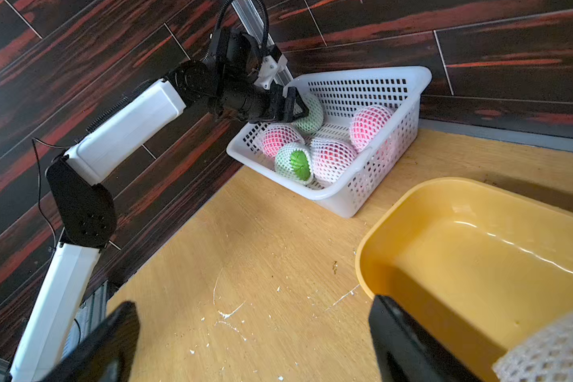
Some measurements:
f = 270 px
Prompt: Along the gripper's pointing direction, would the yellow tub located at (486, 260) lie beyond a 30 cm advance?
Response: nope

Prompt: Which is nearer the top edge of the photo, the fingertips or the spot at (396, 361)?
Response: the fingertips

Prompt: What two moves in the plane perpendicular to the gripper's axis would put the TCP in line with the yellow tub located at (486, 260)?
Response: right 25.0 cm / down 13.0 cm

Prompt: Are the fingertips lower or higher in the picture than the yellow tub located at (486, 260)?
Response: lower

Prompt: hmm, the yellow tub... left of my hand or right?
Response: right

